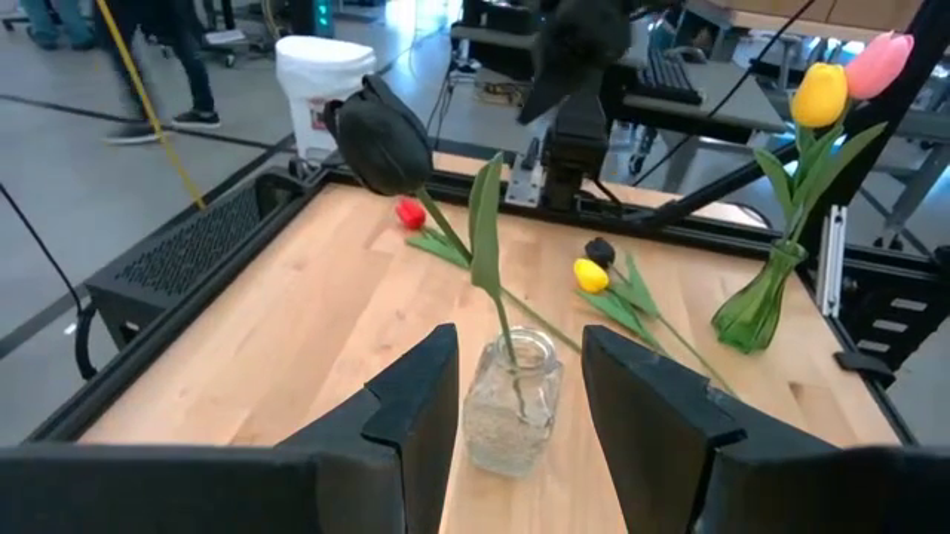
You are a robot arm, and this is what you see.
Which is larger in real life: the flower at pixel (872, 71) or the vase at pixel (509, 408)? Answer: the vase
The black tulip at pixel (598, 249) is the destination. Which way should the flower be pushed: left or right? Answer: left
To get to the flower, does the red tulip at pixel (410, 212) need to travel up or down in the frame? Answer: up
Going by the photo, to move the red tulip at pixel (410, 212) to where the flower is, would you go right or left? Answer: right
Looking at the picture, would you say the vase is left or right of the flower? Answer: left
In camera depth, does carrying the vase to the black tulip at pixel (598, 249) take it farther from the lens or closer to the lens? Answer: farther
